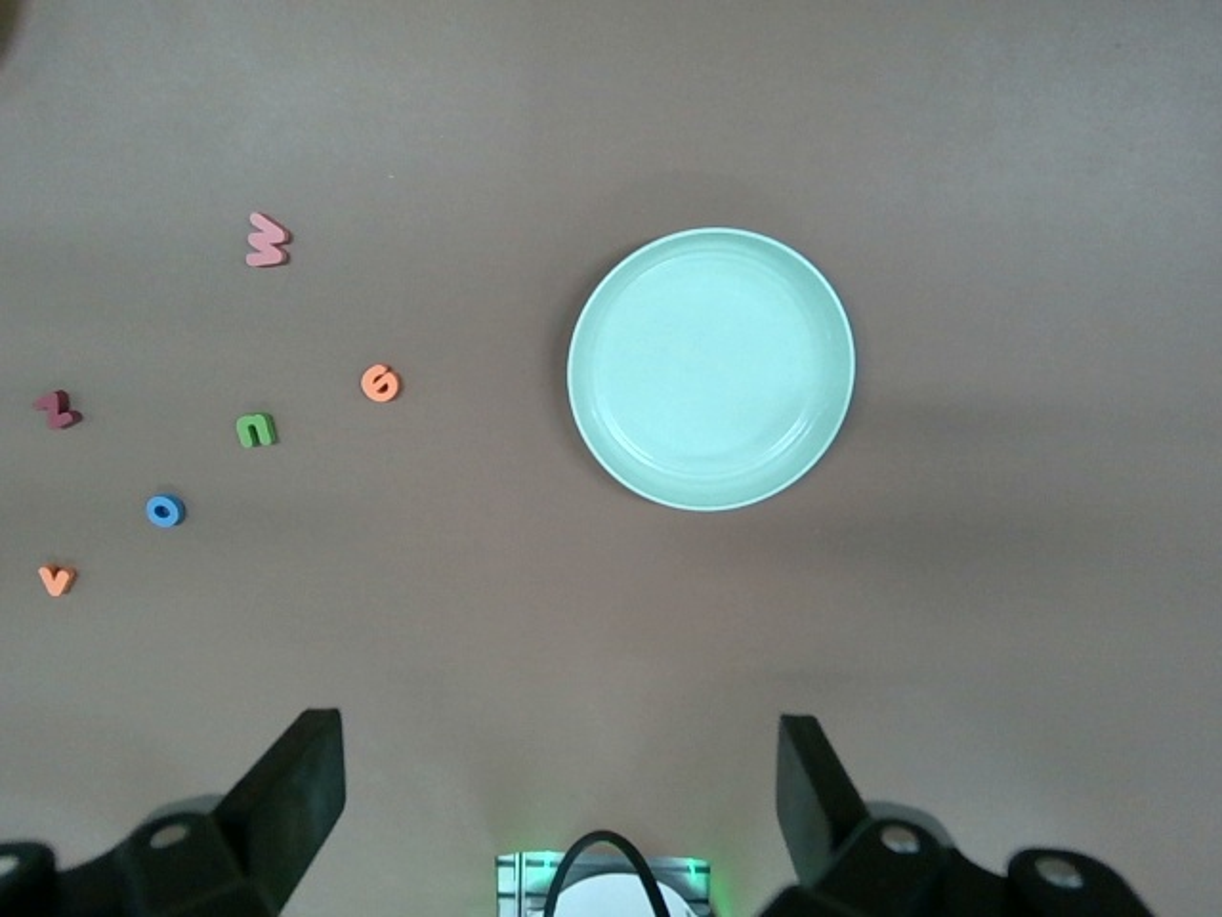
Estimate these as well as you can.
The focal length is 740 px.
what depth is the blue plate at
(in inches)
20.8 inches.
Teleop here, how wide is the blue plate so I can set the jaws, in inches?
7.8 inches.
